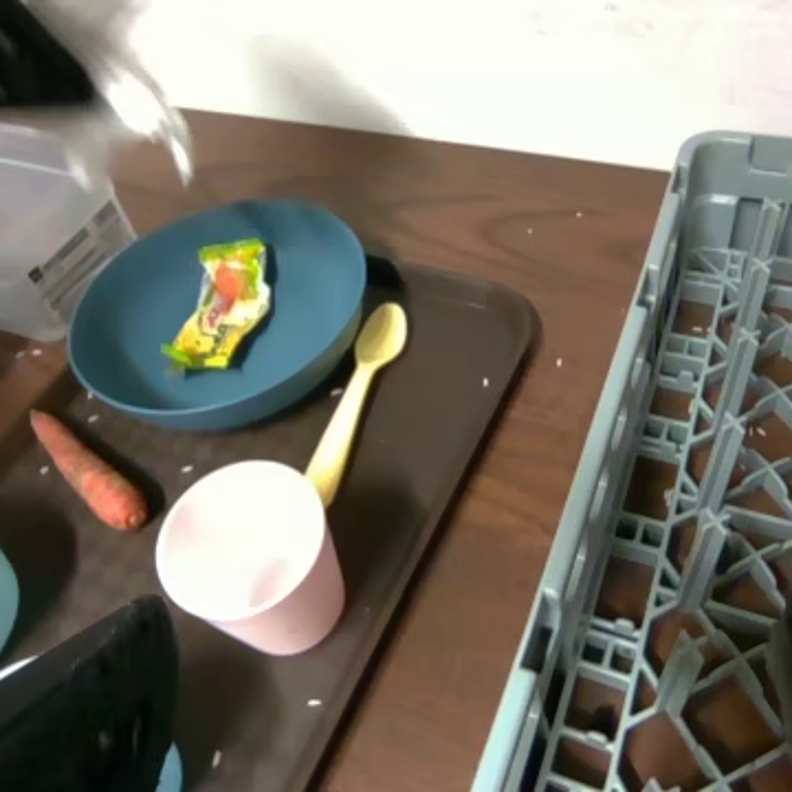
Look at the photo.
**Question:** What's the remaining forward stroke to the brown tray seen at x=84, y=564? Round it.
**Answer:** About 26 centimetres.

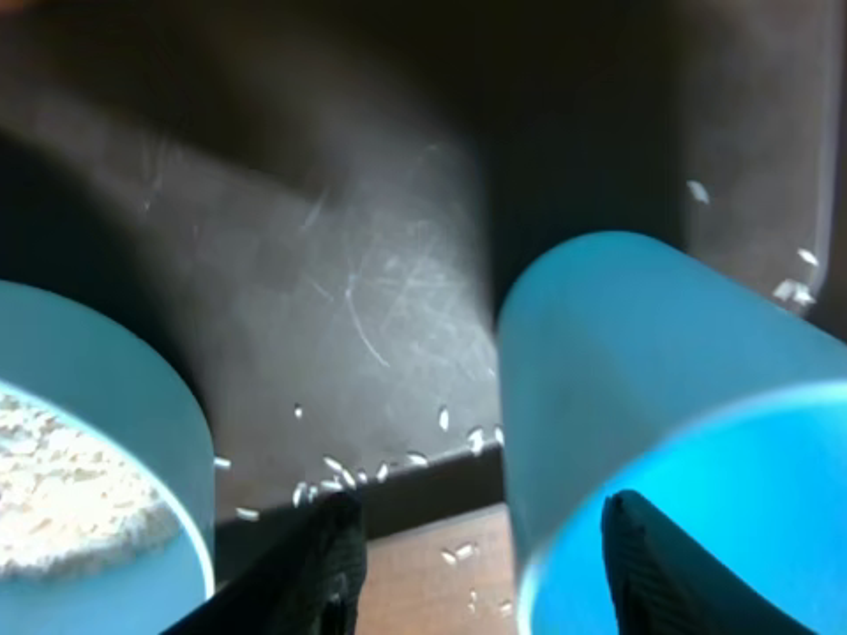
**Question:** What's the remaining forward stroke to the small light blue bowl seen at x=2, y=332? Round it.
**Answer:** About 3 centimetres.

